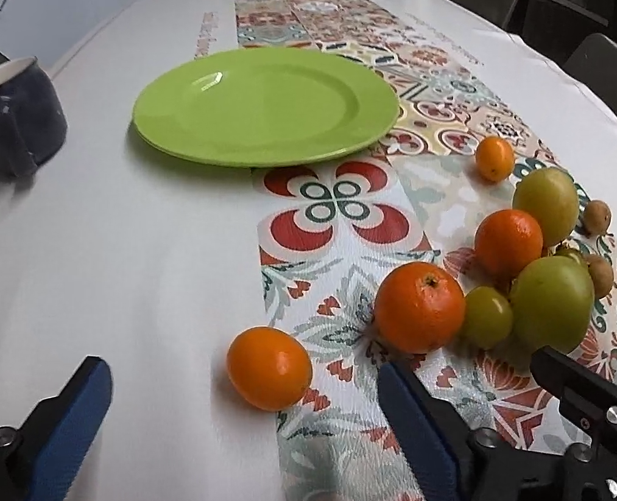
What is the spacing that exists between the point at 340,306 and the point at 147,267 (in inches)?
4.14

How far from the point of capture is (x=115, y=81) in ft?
1.181

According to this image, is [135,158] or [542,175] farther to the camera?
[135,158]

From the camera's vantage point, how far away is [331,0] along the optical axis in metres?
0.641

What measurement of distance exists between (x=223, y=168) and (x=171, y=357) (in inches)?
5.44

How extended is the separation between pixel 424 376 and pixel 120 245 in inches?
7.04

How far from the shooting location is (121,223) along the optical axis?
0.211 meters

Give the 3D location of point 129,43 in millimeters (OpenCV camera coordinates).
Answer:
(-259, -323, 462)

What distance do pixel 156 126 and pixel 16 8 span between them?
1.244m

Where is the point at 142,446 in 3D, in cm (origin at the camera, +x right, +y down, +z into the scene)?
(-6.6, 8.2, 12.9)

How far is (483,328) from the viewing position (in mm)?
157

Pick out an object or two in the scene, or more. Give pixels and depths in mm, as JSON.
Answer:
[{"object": "big green apple", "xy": [551, 304], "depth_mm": 143}, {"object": "dark blue mug", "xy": [13, 123], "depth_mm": 193}, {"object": "empty green plate", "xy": [268, 105], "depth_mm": 301}]

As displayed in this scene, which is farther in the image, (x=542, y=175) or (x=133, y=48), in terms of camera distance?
(x=133, y=48)

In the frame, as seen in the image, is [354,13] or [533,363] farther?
[354,13]

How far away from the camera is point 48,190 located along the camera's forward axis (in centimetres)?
23.1

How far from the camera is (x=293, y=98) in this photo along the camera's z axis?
30.9 centimetres

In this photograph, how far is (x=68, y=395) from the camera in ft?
0.255

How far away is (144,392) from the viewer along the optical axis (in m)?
0.145
